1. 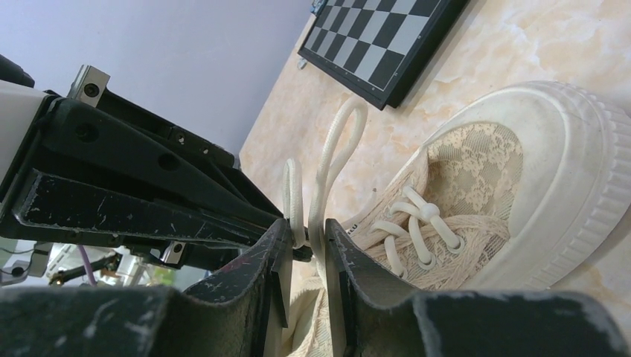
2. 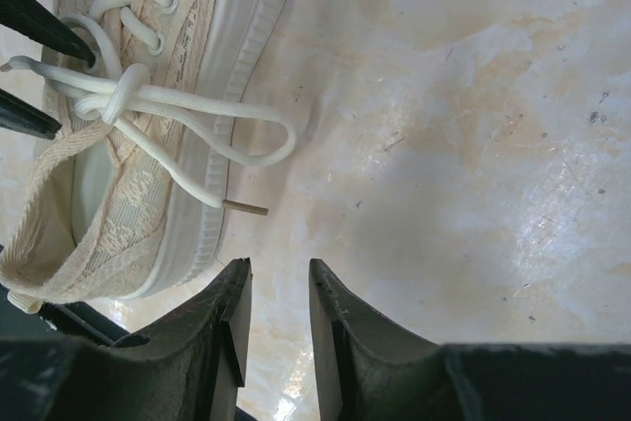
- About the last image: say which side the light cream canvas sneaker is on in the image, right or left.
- left
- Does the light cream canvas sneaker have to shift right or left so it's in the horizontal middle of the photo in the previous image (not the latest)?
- left
